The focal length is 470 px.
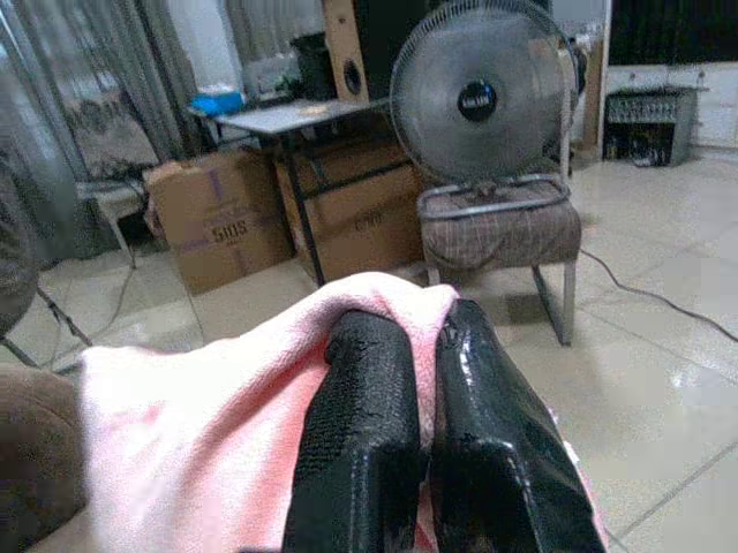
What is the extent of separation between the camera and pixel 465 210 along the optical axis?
1.25 meters

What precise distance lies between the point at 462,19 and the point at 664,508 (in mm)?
1163

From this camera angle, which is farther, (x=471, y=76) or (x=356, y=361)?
(x=471, y=76)

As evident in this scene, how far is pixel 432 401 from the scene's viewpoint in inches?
2.87

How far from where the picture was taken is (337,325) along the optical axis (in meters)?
0.09

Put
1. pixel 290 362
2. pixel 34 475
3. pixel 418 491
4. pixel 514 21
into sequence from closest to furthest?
pixel 418 491 → pixel 290 362 → pixel 34 475 → pixel 514 21

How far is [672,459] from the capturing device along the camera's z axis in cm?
101.0

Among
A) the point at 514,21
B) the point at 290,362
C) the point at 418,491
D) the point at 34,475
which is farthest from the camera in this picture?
the point at 514,21

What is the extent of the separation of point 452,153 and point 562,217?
1.065 ft

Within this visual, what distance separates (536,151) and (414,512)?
1.32 metres

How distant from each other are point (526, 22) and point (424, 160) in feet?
1.35

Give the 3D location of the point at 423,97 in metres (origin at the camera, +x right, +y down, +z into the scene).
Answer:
(0.131, -0.461, 1.188)

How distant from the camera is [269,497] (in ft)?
0.29

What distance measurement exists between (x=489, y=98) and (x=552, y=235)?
371 mm

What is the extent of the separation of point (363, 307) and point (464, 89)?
3.882ft

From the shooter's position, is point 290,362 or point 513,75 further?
point 513,75

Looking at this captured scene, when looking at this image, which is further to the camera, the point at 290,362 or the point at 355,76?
the point at 355,76

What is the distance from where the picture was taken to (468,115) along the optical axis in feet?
3.81

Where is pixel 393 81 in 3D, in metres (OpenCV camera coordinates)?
(0.056, -0.515, 1.218)

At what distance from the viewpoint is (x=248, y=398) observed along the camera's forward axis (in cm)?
10.5

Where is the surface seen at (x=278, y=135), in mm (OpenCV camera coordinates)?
(-270, -415, 1354)

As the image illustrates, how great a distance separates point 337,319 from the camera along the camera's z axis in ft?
0.29

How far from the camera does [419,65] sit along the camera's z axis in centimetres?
116.5
